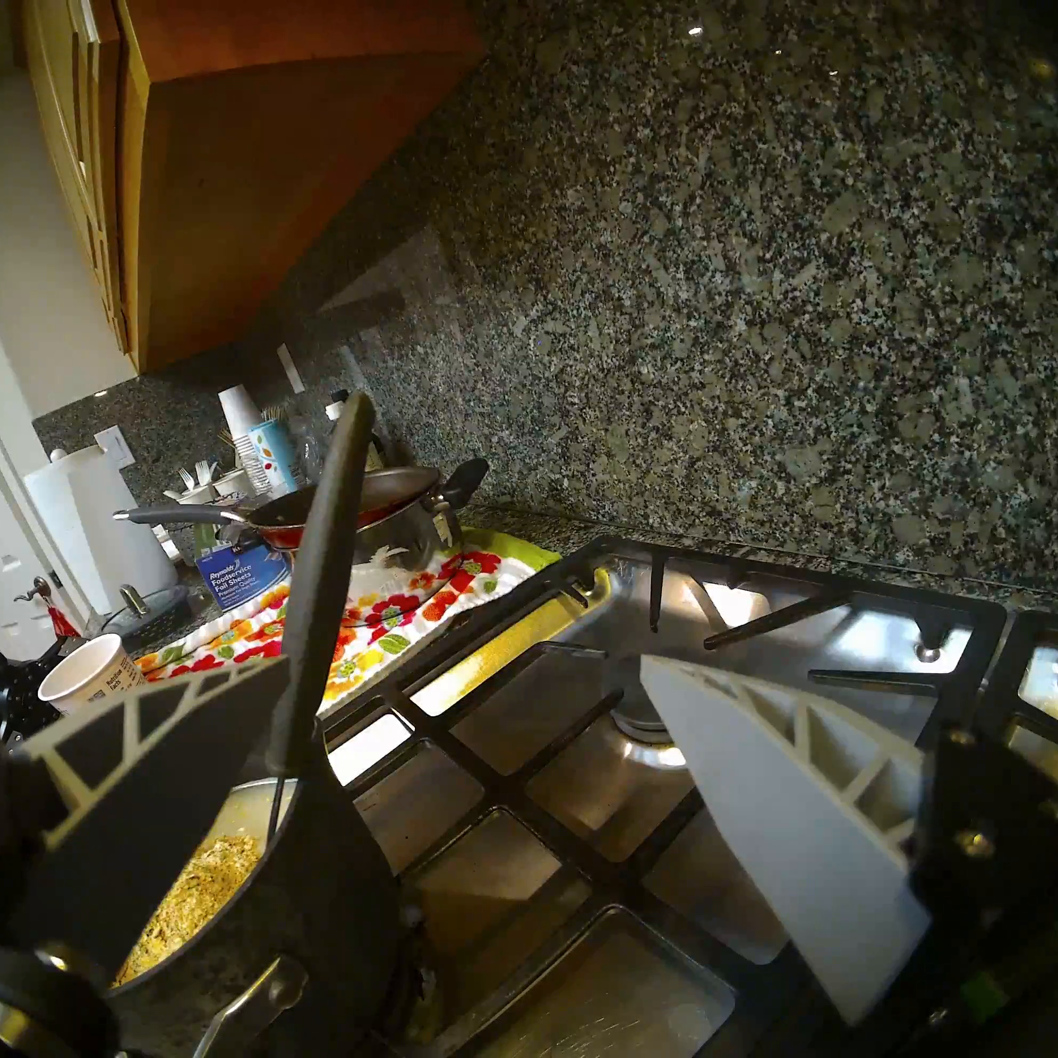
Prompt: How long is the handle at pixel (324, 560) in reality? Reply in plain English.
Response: 122mm end to end.

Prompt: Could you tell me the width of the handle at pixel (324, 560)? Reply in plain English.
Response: About 18mm, judging by the image.

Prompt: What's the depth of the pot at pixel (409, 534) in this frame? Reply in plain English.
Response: The camera is 514mm from the pot at pixel (409, 534).

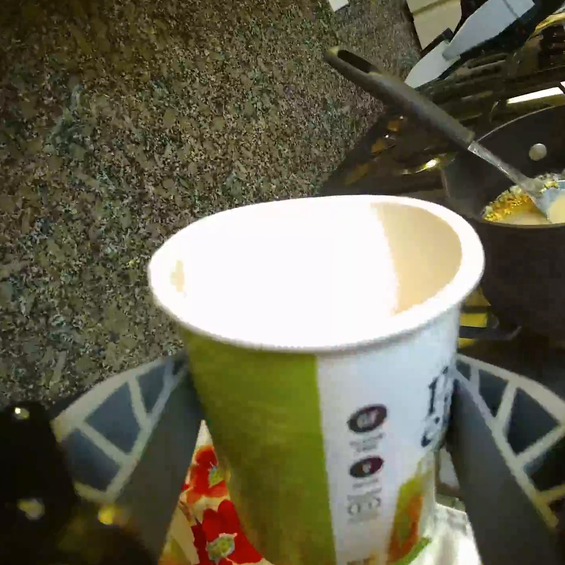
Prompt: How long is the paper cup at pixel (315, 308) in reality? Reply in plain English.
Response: 108mm end to end.

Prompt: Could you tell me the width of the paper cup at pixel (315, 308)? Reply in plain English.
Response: About 58mm, judging by the image.

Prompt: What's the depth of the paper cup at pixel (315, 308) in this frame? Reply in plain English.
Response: The camera is 129mm from the paper cup at pixel (315, 308).

